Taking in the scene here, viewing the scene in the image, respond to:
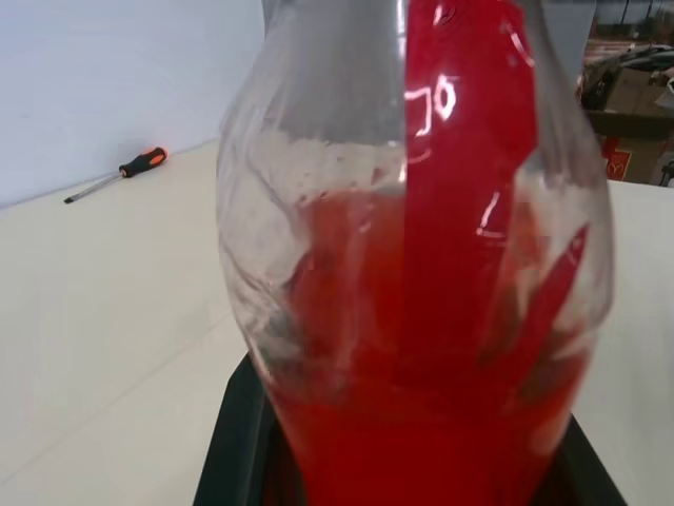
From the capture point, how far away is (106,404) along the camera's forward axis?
10.31 inches

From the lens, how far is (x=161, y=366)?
287 millimetres

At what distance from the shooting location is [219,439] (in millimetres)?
65

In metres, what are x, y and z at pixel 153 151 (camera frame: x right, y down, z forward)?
(-0.308, -0.175, 0.698)

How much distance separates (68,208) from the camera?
1.812ft

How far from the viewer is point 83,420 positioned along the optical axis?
9.95 inches

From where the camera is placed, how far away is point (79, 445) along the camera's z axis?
0.238m

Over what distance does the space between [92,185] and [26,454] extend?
49.8 centimetres

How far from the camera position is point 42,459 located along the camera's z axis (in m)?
0.233

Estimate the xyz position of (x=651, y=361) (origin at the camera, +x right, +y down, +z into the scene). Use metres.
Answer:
(0.206, 0.069, 0.269)

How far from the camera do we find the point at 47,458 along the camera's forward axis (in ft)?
0.762

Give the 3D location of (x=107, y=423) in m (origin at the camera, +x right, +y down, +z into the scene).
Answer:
(-0.138, 0.102, 0.249)

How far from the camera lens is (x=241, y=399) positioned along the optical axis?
0.067 m
